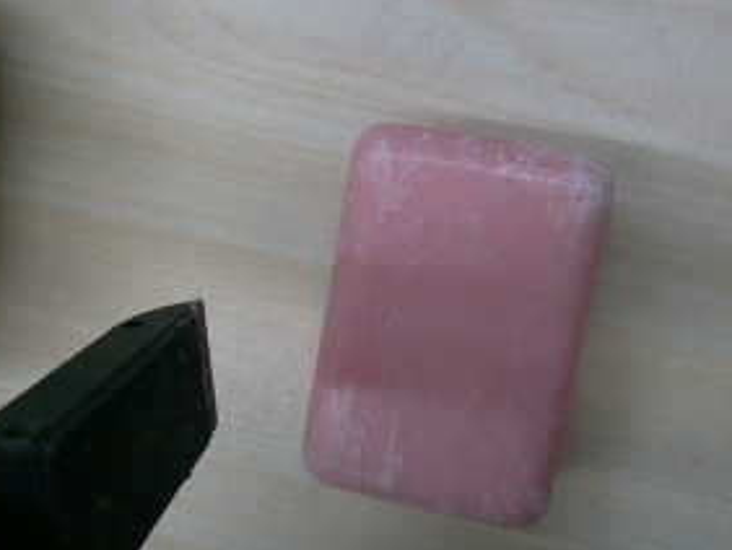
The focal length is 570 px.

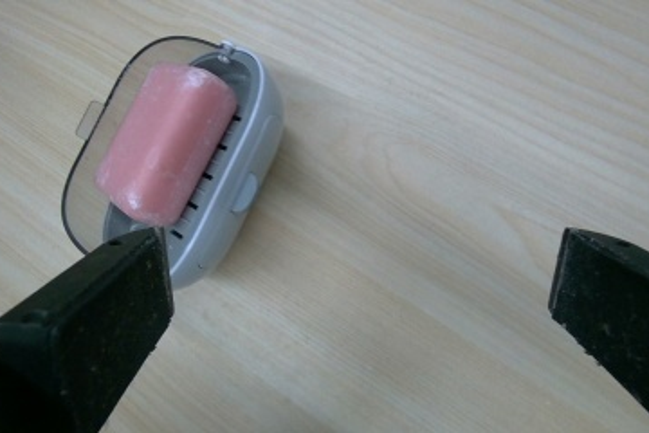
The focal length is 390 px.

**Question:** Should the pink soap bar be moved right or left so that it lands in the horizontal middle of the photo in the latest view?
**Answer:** right

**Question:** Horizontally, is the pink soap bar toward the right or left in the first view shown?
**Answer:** right

